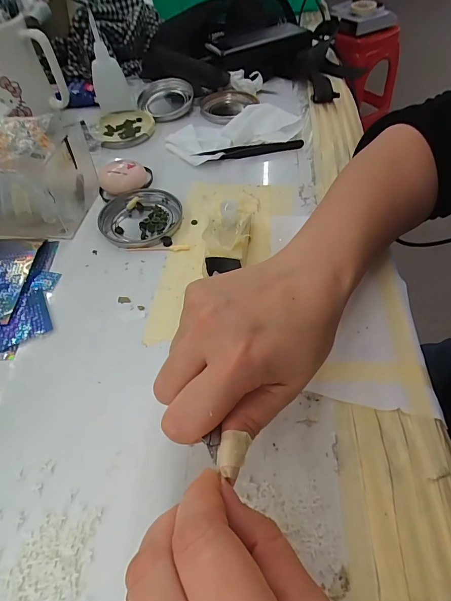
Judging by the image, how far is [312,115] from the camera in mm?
452

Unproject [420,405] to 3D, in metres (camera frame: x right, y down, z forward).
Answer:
(0.123, 0.066, 0.220)

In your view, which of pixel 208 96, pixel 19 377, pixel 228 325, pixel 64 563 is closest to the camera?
pixel 228 325

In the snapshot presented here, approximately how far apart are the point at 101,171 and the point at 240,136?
171 millimetres

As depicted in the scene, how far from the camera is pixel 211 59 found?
1.668 feet

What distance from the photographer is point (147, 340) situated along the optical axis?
262 mm

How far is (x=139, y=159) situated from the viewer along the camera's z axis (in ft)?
1.380

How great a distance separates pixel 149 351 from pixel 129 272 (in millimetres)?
84

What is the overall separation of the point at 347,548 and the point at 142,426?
13.2 centimetres

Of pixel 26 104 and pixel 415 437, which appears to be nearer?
pixel 415 437

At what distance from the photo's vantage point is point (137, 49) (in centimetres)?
58.1

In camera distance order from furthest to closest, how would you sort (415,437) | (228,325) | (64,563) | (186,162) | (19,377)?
(186,162)
(19,377)
(415,437)
(64,563)
(228,325)

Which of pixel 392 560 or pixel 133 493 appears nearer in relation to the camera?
pixel 392 560

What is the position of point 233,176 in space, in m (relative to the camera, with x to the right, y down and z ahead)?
(0.009, -0.146, 0.411)

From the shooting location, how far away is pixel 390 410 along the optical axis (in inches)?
8.60

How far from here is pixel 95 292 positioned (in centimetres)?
29.3

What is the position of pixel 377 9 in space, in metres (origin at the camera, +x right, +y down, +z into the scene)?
(0.659, -1.262, 1.520)

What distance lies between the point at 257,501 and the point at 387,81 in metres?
2.141

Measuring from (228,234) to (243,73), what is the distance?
35.3 centimetres

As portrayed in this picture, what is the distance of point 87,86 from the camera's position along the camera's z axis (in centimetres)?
50.9

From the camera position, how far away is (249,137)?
423 millimetres

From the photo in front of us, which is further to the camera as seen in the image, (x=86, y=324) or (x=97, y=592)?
(x=86, y=324)

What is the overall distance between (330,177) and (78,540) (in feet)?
1.225
